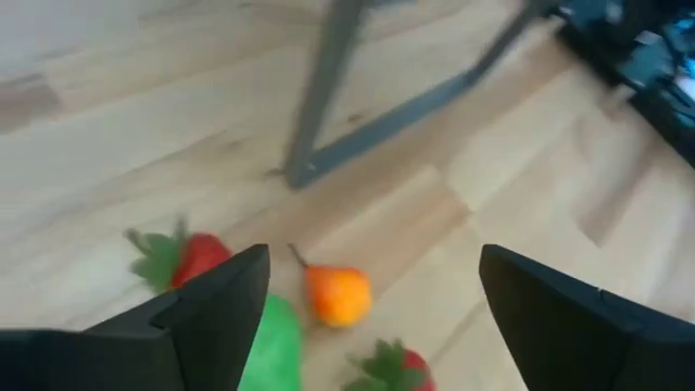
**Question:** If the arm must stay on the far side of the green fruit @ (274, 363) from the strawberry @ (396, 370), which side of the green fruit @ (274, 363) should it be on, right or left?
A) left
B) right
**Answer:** A)

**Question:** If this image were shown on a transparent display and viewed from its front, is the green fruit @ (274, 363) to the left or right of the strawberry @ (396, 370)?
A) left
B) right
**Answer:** A)

